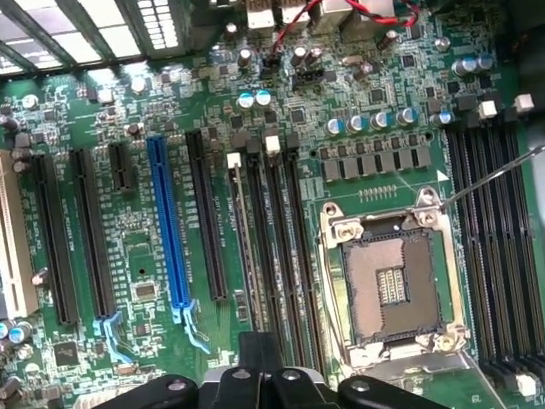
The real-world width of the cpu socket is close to 7.9 cm.
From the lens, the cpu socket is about 22.0 cm away.
